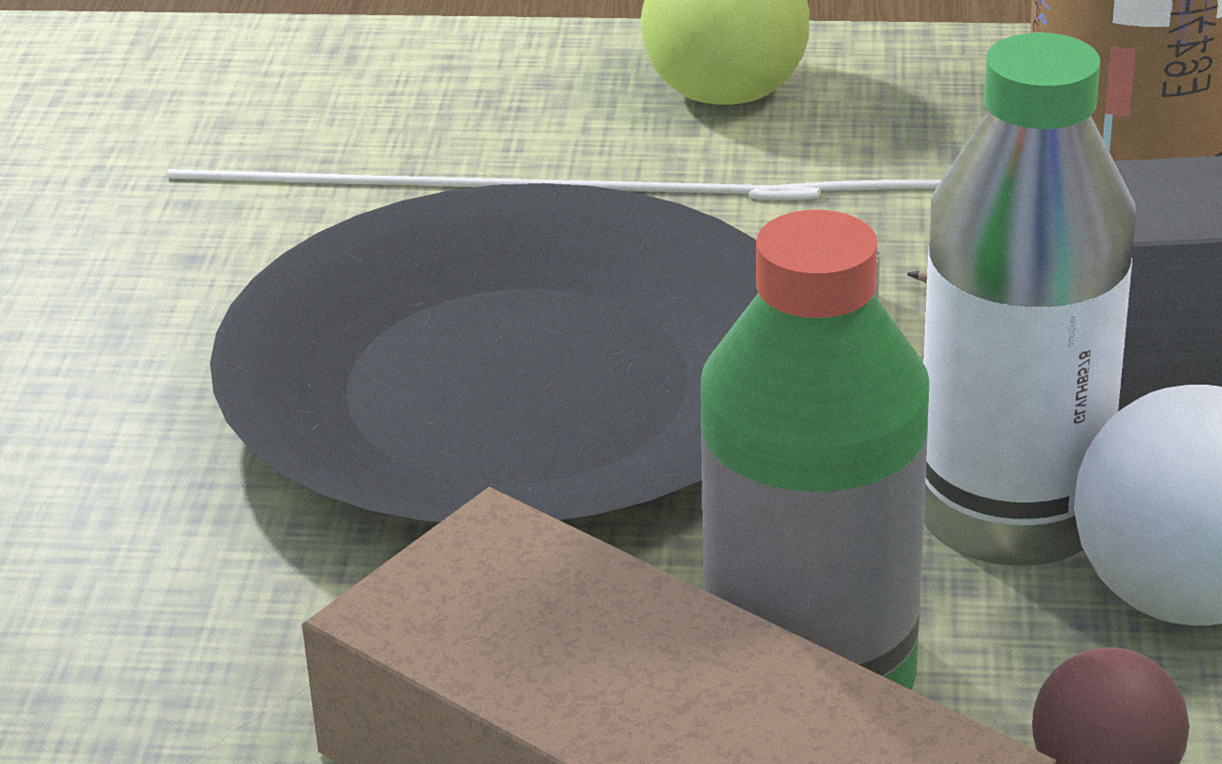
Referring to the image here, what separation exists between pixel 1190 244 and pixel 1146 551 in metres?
0.108

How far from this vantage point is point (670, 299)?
87.7 centimetres

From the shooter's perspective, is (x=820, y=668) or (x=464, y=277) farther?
(x=464, y=277)

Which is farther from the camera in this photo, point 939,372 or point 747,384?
point 939,372

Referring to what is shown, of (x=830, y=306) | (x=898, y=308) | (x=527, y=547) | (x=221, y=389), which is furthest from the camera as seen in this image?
(x=898, y=308)

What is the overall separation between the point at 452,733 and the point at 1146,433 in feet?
0.674

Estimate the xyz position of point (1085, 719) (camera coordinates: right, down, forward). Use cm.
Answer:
(11.9, 8.5, 66.6)

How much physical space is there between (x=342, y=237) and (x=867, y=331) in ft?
0.927

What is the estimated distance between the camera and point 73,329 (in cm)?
88.8

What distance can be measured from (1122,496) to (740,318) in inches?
4.75

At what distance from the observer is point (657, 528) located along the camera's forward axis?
789 mm

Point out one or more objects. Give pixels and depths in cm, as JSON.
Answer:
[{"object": "bottle", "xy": [818, 450], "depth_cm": 65.8}]

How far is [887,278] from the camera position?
35.33 inches

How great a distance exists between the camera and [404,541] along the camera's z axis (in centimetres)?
78.8

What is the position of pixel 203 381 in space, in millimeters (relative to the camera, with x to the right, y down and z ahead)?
(-132, 0, 860)

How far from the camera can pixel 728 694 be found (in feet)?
2.158

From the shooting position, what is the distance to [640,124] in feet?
3.248

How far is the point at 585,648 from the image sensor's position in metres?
0.674
